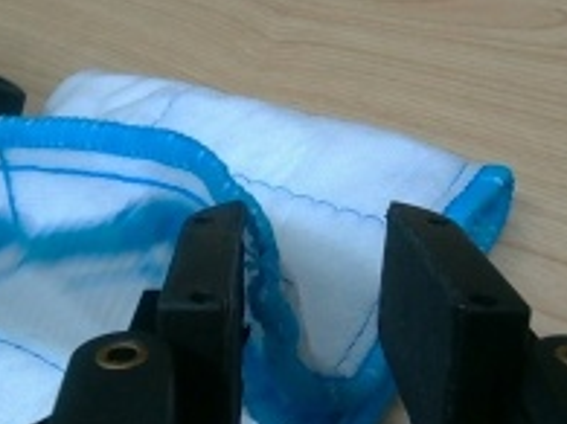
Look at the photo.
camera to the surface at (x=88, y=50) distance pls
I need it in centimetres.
25.4
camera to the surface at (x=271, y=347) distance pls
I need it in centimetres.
11.1
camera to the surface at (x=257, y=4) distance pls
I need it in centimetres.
25.4
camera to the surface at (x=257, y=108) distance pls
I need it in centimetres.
18.4
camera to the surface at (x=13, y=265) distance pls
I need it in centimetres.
15.2
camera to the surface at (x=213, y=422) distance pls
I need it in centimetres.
7.5
